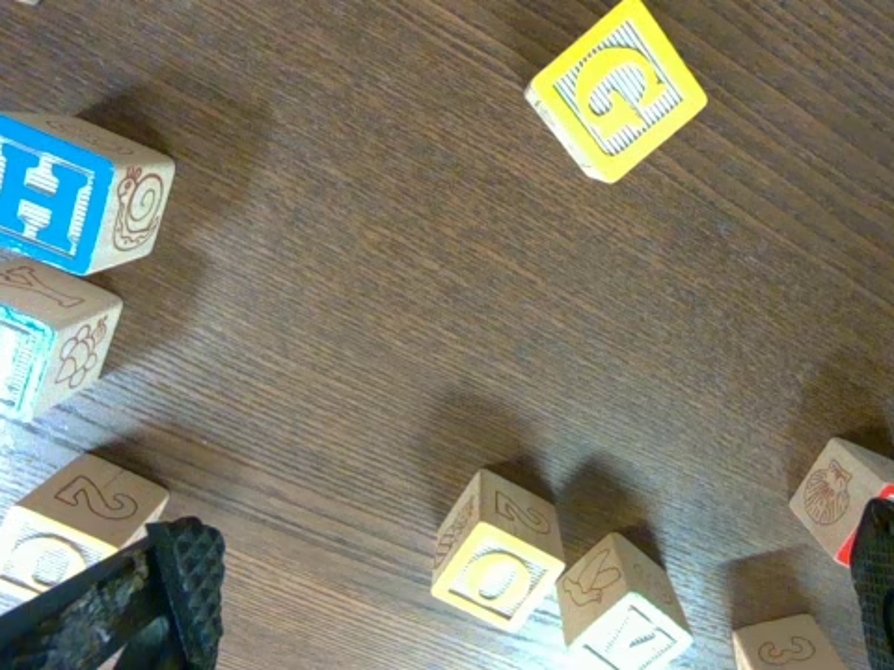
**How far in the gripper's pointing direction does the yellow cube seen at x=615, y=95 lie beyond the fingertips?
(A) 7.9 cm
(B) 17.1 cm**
(A)

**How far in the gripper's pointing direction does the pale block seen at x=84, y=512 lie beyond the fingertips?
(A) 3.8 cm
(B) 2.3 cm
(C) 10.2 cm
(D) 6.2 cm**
(D)

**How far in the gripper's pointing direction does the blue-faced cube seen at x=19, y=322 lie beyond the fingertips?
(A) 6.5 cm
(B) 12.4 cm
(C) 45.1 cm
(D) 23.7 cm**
(A)

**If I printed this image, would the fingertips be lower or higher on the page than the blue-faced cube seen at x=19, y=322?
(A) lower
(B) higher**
(A)

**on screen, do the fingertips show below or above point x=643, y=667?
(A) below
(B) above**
(B)

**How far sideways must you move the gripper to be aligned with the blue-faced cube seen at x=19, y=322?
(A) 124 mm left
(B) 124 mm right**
(A)

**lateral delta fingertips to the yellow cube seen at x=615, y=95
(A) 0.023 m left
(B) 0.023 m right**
(B)

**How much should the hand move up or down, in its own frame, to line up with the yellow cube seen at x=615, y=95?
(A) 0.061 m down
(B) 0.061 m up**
(B)

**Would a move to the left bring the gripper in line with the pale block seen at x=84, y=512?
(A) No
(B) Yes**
(B)

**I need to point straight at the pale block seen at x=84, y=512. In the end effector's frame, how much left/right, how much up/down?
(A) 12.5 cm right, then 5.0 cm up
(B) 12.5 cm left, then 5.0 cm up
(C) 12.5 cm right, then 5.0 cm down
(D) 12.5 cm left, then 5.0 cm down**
(D)

